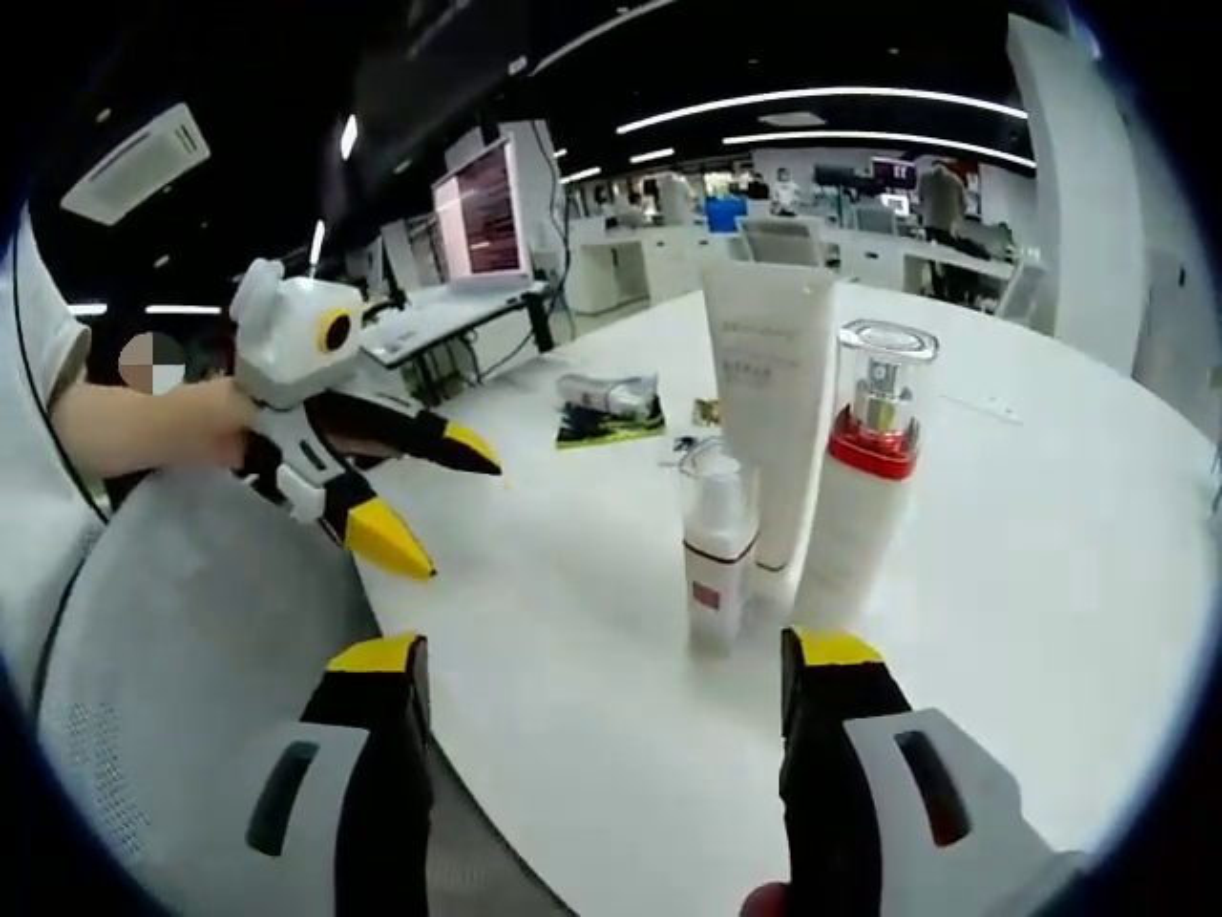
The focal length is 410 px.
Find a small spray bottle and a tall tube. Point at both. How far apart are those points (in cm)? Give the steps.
Small spray bottle: pixel (716, 547), depth ≈ 15.9 cm
Tall tube: pixel (770, 409), depth ≈ 16.3 cm
Difference in the image plane ≈ 6.3 cm
Depth difference = 16.3 - 15.9 = 0.4 cm
Total distance = sqrt(difference in the image plane^2 + depth difference^2) = sqrt(6.3^2 + 0.4^2) = 6.3 cm
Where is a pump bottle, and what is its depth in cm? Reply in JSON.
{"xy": [860, 488], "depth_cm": 13.5}
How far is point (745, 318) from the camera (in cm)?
15.2
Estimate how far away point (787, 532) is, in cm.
19.3
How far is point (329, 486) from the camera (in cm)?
17.3
